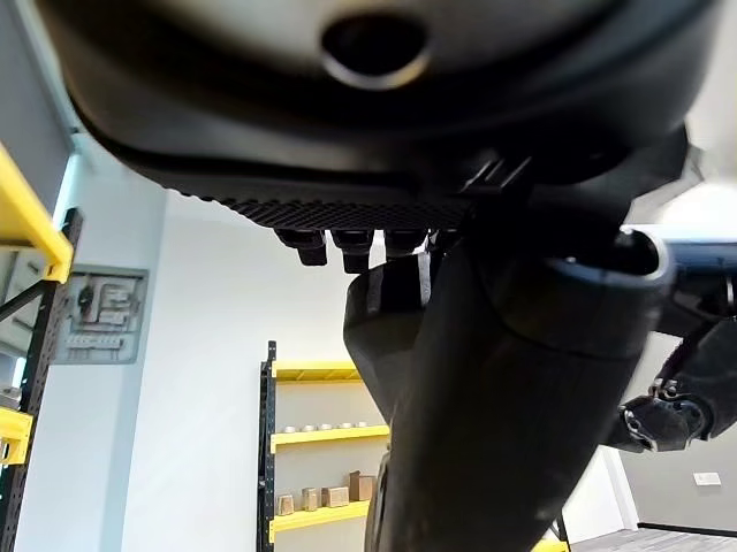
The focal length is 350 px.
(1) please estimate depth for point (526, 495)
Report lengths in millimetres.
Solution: 76
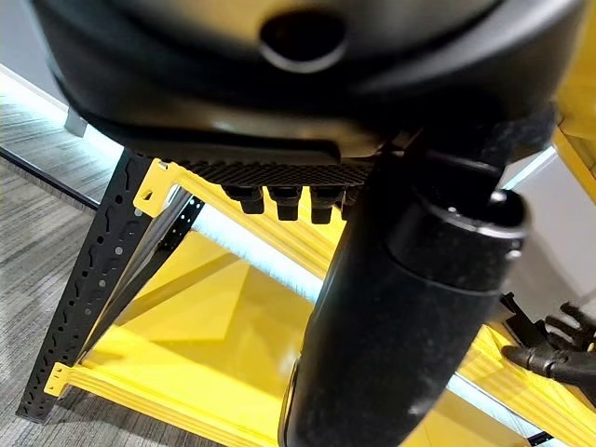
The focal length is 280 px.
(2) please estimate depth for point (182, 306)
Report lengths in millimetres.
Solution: 583
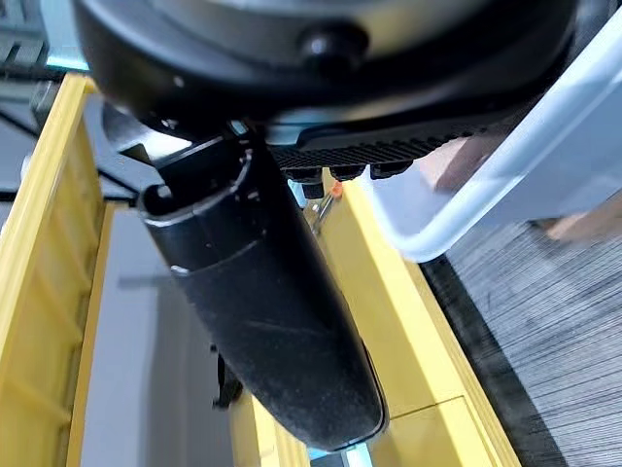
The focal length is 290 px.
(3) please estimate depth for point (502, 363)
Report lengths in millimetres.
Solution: 696
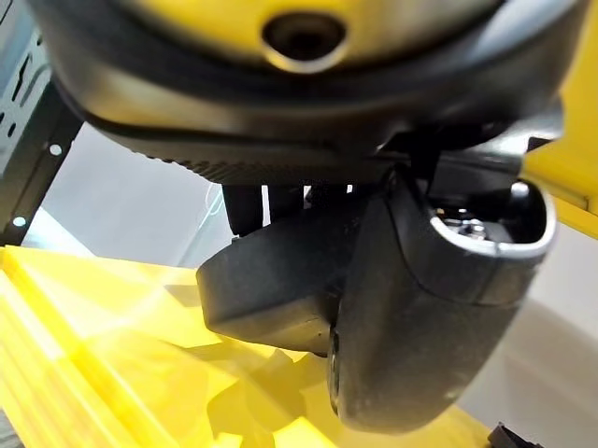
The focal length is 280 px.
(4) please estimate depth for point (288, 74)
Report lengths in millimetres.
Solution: 47
